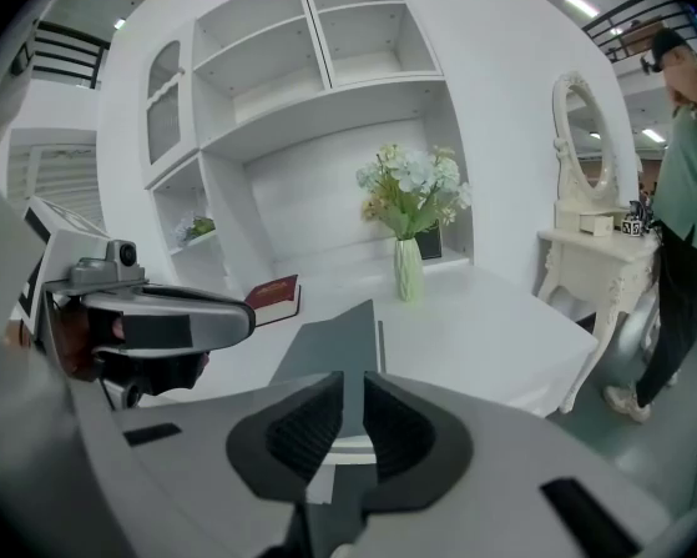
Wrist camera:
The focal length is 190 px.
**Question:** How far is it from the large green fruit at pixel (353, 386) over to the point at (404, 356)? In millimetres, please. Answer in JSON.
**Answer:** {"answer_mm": null}

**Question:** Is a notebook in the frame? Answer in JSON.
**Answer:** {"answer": true}

